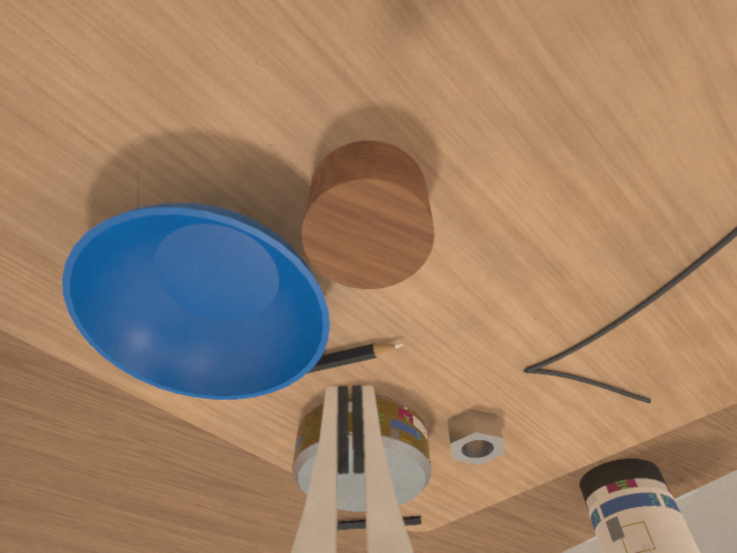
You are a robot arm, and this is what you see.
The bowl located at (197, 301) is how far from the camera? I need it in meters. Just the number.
0.250
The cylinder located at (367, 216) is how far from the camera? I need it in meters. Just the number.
0.184
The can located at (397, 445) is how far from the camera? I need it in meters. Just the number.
0.279
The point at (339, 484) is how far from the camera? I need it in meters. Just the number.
0.302
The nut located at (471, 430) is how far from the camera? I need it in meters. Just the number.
0.300
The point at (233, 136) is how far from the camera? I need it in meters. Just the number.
0.199
